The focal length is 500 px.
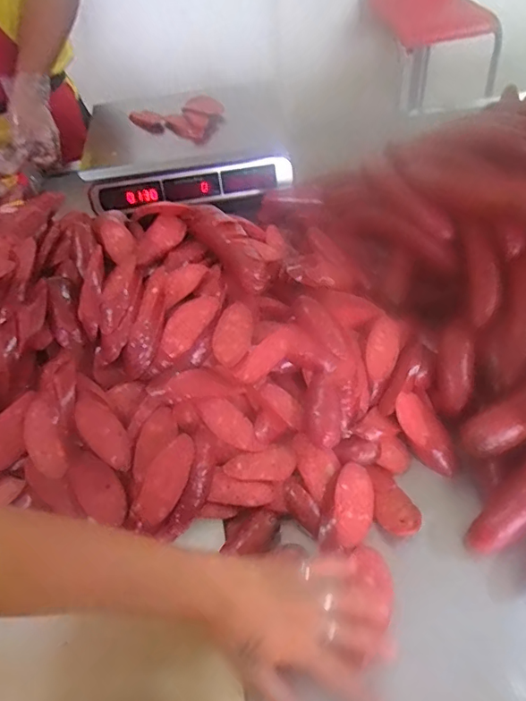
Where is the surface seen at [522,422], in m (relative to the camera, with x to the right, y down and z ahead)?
(0.243, 0.067, 0.470)

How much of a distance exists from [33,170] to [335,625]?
1062 mm

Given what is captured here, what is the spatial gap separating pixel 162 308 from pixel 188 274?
68mm

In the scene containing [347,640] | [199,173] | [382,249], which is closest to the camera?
[347,640]

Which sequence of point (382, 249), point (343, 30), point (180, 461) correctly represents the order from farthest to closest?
point (343, 30) → point (382, 249) → point (180, 461)

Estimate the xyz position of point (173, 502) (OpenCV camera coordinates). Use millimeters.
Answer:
(-85, 145, 476)

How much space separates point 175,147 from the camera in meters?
0.905

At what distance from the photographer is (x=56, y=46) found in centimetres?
105.3

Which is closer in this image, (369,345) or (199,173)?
(369,345)

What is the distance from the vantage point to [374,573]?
17.98 inches

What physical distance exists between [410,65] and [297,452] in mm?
1923

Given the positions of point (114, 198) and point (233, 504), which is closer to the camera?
point (233, 504)

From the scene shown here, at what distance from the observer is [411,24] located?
1.903 meters

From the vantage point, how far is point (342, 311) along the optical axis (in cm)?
60.7

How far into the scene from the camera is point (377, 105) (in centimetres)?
220.6

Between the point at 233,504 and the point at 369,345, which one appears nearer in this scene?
the point at 233,504

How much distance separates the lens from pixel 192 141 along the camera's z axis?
902 millimetres

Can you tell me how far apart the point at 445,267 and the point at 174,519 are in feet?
1.457

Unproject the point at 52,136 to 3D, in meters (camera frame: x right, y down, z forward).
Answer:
(-0.432, -0.439, 1.030)

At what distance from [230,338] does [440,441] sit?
25.0 cm

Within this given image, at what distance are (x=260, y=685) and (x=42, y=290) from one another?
0.424 metres

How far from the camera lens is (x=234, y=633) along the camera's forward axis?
1.226ft

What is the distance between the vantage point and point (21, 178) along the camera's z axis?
1008 mm
